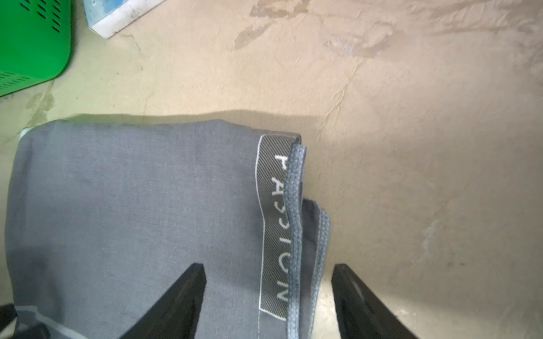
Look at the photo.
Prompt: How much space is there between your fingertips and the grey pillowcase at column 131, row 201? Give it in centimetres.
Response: 12.7cm

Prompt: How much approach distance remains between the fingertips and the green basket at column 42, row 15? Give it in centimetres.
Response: 15.8cm

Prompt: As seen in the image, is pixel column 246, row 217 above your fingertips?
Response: yes

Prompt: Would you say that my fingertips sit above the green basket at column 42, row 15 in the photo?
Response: no

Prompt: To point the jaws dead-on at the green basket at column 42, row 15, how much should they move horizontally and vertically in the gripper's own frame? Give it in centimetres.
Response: left 21.7cm, up 12.8cm

